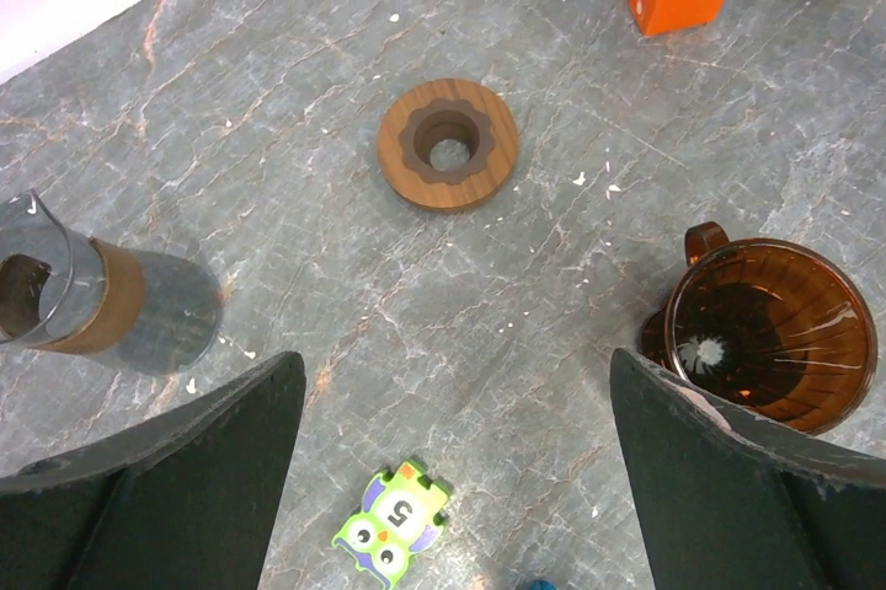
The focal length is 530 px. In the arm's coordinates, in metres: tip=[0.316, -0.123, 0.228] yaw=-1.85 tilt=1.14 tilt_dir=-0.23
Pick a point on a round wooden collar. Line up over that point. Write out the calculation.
Round wooden collar: at (450, 110)
Spot straight below the gripper: (489, 406)
Offset right in the image ≈ -0.022 m
Offset up in the image ≈ 0.204 m
Image right, in the arm's axes = (cos(yaw), sin(yaw)) = (cos(-1.85), sin(-1.85)) = (-0.276, -0.961)
Image up, in the arm's axes = (-sin(yaw), cos(yaw)) = (0.961, -0.276)
Move = offset right * image right + offset up * image up = -0.022 * (-0.276, -0.961) + 0.204 * (0.961, -0.276) = (0.202, -0.035) m
New position = tip + move = (0.316, -0.123) + (0.202, -0.035) = (0.518, -0.158) m
Distance to move = sqrt(0.202^2 + (-0.035)^2) = 0.205 m
Lined up before the move (within 0.02 m)? 0.205 >= 0.02, so no
